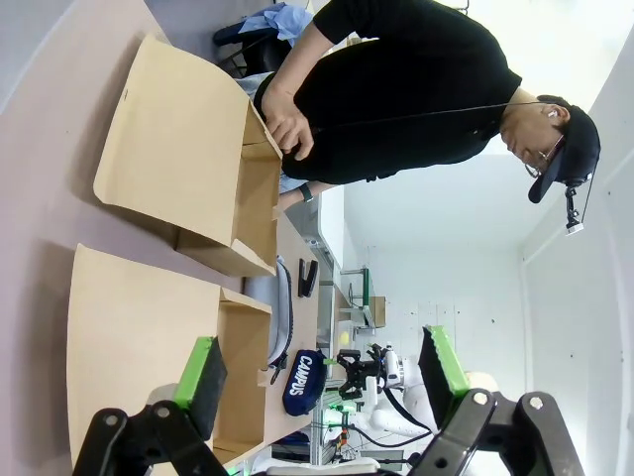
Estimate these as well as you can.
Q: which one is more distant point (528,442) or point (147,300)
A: point (147,300)
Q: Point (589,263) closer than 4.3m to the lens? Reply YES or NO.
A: YES
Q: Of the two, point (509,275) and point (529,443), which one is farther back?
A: point (509,275)
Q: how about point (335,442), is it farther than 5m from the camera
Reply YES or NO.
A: NO
